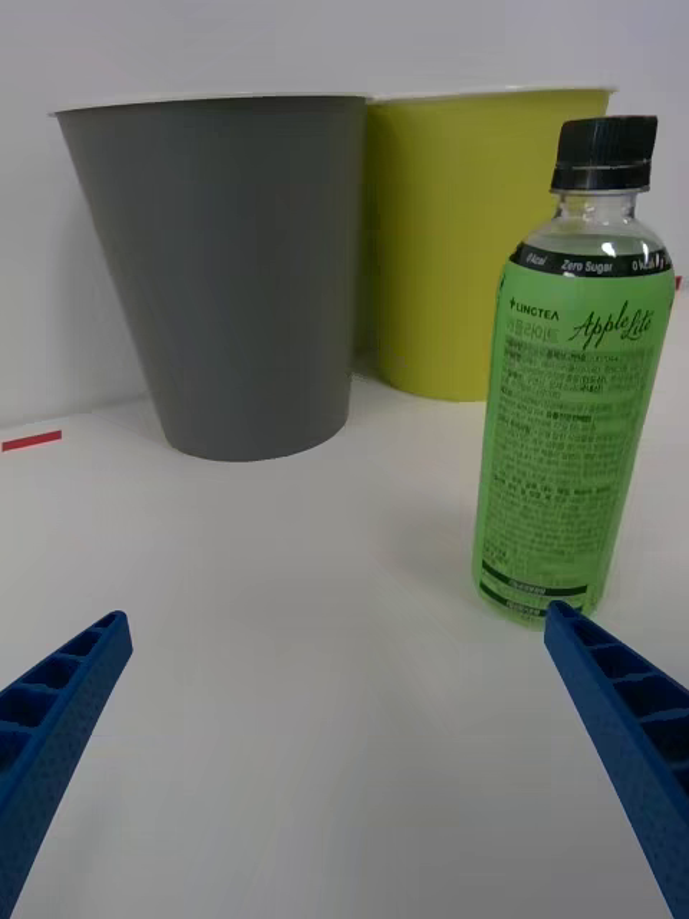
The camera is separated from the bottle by 20.5 cm.
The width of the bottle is 6.1 cm.
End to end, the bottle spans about 19.8 cm.
